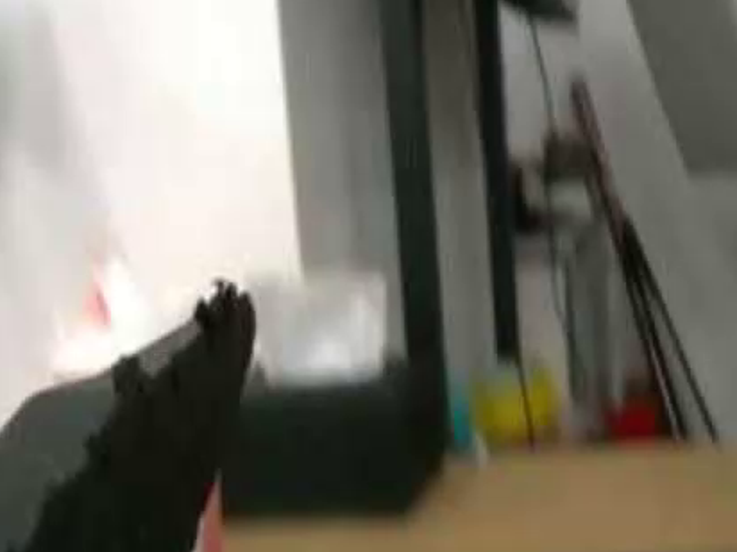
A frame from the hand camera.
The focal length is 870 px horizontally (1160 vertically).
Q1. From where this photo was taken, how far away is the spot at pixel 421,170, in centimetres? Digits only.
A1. 104.2

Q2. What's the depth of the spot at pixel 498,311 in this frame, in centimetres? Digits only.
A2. 157.1

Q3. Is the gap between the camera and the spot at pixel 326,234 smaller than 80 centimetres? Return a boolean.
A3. False

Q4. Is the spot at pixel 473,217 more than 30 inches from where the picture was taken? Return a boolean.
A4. True

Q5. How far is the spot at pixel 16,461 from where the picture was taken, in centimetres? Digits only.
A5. 9.2

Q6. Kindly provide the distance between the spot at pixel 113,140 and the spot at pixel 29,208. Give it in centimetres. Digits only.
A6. 12.3

